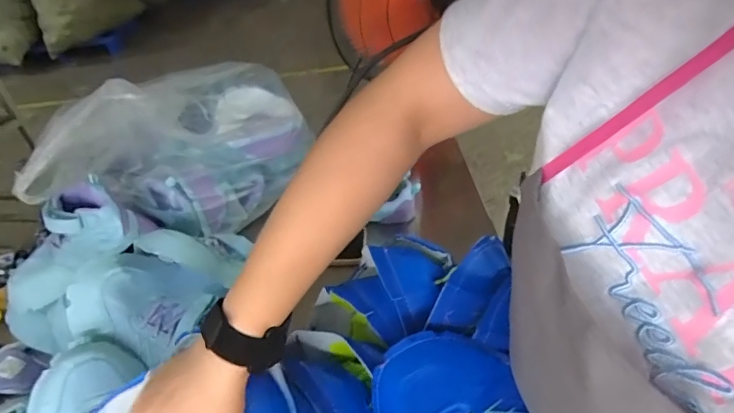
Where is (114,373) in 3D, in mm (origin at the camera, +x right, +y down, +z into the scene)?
(-277, 183, 510)

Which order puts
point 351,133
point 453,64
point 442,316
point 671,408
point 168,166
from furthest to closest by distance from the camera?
point 168,166, point 442,316, point 351,133, point 453,64, point 671,408

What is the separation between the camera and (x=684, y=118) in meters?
0.208

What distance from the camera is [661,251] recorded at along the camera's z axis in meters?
0.208

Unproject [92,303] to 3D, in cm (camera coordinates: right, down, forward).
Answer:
(-32.3, 11.4, 54.5)

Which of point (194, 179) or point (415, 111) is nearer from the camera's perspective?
point (415, 111)

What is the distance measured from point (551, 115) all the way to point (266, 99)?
0.659 metres

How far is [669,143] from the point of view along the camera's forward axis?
0.694 ft

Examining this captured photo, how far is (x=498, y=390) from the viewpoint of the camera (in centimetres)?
43.5

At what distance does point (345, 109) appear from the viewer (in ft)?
1.129

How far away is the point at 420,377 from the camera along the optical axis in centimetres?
42.6

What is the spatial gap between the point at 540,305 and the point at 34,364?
654 mm

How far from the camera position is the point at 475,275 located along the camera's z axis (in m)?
0.490

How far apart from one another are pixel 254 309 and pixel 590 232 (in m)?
0.212

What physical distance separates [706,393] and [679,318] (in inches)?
1.20

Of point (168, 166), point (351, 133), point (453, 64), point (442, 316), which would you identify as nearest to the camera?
point (453, 64)

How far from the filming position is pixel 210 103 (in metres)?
0.822

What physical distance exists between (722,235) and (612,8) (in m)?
0.114

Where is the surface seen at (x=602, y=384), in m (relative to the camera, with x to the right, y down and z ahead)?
(0.096, 0.072, 0.192)

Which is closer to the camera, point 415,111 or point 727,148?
point 727,148

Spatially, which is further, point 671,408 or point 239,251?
point 239,251

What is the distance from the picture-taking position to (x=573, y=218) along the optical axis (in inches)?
9.49

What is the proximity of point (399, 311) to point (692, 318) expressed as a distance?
33.8 cm
